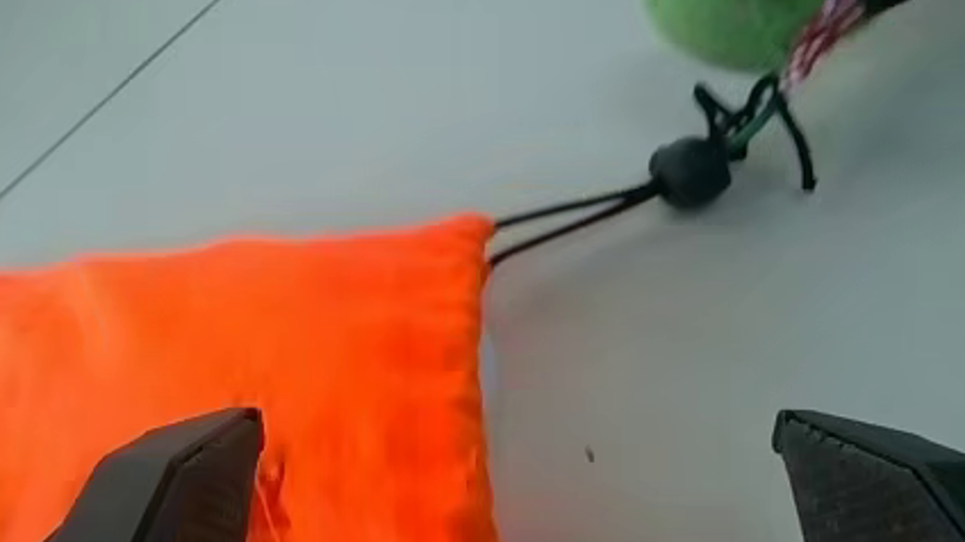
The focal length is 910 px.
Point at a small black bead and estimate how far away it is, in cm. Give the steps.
Position in the image: (690, 171)
Endpoints: (657, 190), (726, 155)
Apparent span = √((726 - 657)² + (190 - 155)²) = 77 px
Actual span ≈ 1.7 cm
Depth = focal length · actual span / apparent span = 910 · 1.7 / 77 = 20.1 cm
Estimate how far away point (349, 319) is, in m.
0.178
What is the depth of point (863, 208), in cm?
19.4
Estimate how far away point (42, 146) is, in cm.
35.5
